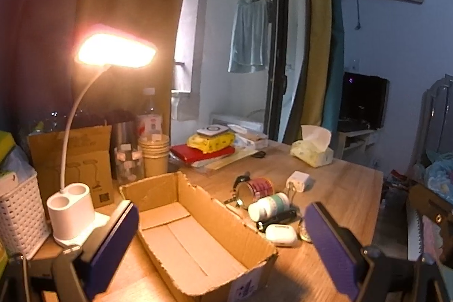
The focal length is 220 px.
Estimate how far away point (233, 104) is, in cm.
280.9
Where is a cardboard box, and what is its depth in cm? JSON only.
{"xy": [210, 258], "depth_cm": 30.4}
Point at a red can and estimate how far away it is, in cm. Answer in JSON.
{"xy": [248, 192], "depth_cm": 42.8}
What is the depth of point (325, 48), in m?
1.156
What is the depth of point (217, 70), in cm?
258.0
